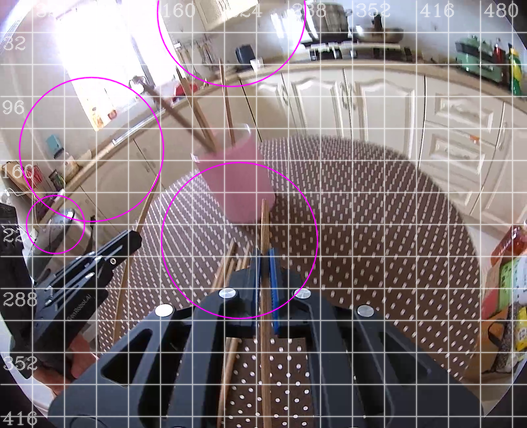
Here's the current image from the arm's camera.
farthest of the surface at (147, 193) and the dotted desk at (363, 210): the surface at (147, 193)
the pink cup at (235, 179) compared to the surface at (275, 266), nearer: the surface at (275, 266)
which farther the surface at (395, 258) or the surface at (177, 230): the surface at (177, 230)
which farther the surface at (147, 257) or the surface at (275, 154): the surface at (275, 154)
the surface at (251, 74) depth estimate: 121 centimetres
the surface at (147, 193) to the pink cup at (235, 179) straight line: 115 centimetres
